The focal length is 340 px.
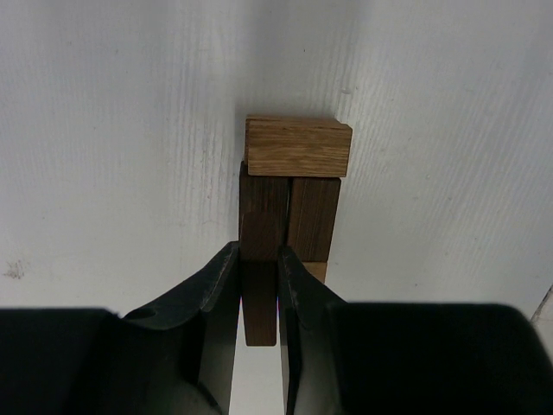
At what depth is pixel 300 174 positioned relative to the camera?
0.201 m

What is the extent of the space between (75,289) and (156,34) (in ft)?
0.653

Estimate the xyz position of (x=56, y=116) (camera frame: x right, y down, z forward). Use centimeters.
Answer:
(-13.4, -6.0, 20.6)

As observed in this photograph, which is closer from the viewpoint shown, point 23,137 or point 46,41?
point 46,41

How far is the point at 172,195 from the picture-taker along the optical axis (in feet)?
0.766

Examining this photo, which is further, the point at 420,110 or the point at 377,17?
the point at 420,110

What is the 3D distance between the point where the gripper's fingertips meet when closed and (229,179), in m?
0.094

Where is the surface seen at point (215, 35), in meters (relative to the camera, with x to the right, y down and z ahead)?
(-0.033, -0.101, 0.192)

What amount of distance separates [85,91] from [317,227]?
0.165 m

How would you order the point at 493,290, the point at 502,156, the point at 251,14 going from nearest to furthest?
the point at 251,14
the point at 502,156
the point at 493,290

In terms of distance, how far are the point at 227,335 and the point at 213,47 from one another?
0.538 feet

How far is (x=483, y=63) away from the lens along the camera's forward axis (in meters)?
0.206

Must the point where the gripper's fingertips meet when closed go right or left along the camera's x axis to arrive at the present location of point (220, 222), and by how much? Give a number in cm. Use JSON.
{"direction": "left", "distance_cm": 3.2}

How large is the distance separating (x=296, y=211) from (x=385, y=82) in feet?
0.318

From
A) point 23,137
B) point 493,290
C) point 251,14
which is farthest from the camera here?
point 493,290

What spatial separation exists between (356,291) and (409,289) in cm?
4.5

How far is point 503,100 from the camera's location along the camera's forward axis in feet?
0.712

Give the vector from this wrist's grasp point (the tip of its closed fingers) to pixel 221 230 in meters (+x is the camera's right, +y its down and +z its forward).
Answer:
(-0.032, -0.004, 0.099)

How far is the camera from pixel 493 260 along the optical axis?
0.274m

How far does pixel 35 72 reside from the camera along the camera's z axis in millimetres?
195

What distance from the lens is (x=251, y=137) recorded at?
0.624ft

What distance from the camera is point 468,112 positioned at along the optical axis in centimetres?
21.9

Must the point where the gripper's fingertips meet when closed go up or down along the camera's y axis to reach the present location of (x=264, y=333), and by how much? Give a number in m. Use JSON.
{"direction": "down", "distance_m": 0.036}

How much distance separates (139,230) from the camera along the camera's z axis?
244 millimetres

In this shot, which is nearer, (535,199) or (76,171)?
(76,171)

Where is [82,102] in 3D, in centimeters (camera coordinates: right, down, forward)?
(-11.6, -6.7, 20.3)
